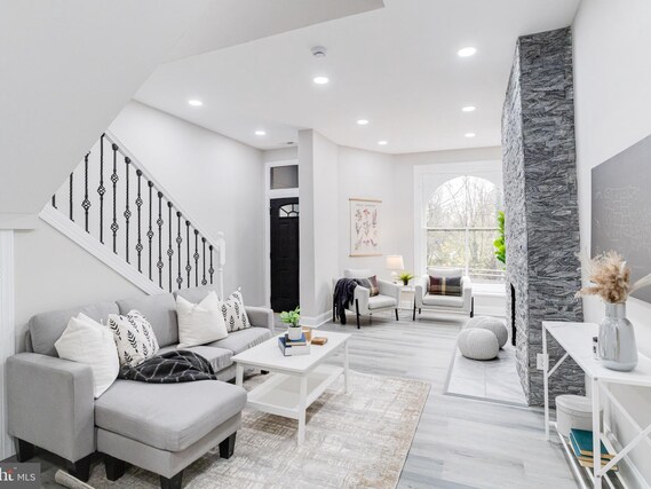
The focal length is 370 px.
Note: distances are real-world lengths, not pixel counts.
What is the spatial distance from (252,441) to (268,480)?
43 cm

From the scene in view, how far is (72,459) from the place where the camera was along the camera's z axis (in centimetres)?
196

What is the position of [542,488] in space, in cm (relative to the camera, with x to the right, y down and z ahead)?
(116, 130, 198)

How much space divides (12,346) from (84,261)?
715 mm

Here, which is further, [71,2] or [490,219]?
[490,219]

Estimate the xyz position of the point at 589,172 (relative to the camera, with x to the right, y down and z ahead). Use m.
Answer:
(1.78, -0.49, 2.50)

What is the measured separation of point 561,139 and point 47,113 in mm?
3368

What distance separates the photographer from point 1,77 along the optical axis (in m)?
1.66

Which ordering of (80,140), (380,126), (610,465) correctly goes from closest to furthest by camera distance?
(610,465) < (80,140) < (380,126)

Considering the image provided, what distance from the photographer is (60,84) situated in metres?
1.83

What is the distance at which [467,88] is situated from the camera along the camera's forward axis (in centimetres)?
395

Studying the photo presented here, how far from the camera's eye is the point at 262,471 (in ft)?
6.98

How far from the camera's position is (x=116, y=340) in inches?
99.4

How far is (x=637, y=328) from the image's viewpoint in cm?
192

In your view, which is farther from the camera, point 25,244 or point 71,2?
point 25,244

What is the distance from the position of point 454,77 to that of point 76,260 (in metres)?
3.71

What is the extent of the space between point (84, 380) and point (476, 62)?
12.6ft

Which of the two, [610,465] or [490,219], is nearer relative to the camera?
[610,465]

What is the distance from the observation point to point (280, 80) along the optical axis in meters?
3.74

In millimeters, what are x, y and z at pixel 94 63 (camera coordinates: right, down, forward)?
(-1138, -890, 1836)

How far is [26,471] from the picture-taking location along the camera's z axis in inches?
75.3

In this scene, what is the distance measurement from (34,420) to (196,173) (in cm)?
366

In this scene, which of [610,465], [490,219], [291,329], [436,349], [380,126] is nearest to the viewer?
[610,465]
